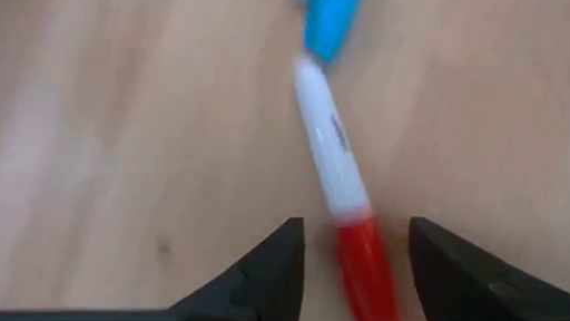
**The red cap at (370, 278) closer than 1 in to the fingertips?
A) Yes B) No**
A

